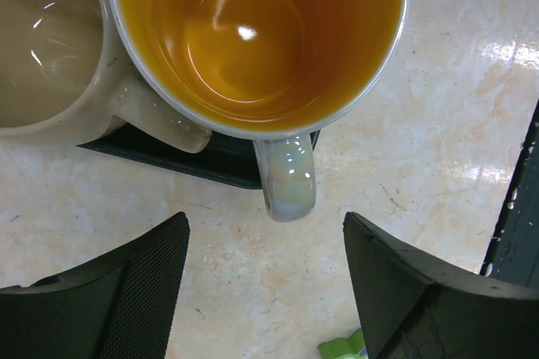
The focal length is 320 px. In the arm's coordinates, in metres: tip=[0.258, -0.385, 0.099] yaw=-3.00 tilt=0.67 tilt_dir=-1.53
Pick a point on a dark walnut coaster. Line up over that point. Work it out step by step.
Dark walnut coaster: pixel (224, 164)
Going straight down, the gripper lands at: (257, 185)
Gap right in the image ~ -0.023 m
Gap up in the image ~ 0.015 m
Image right, in the arm's axes = (cos(yaw), sin(yaw)) = (cos(-3.00), sin(-3.00)) = (-0.990, -0.141)
Image up, in the arm's axes = (-sin(yaw), cos(yaw)) = (0.141, -0.990)
Move = gap right * image right + gap up * image up = -0.023 * (-0.990, -0.141) + 0.015 * (0.141, -0.990) = (0.025, -0.012) m
New position = tip + move = (0.258, -0.385) + (0.025, -0.012) = (0.283, -0.397) m
Distance to move = sqrt(0.025**2 + (-0.012)**2) = 0.028 m
Lined up already (within 0.02 m)? 0.028 >= 0.02, so no
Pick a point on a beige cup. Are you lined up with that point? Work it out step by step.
Beige cup: pixel (43, 80)
Going straight down, the gripper lands at: (257, 185)
Gap right in the image ~ -0.131 m
Gap up in the image ~ 0.069 m
Image right, in the arm's axes = (cos(yaw), sin(yaw)) = (cos(-3.00), sin(-3.00)) = (-0.990, -0.141)
Image up, in the arm's axes = (-sin(yaw), cos(yaw)) = (0.141, -0.990)
Move = gap right * image right + gap up * image up = -0.131 * (-0.990, -0.141) + 0.069 * (0.141, -0.990) = (0.139, -0.050) m
New position = tip + move = (0.258, -0.385) + (0.139, -0.050) = (0.397, -0.435) m
Distance to move = sqrt(0.139**2 + (-0.050)**2) = 0.148 m
Lined up (within 0.02 m)? 0.148 >= 0.02, so no
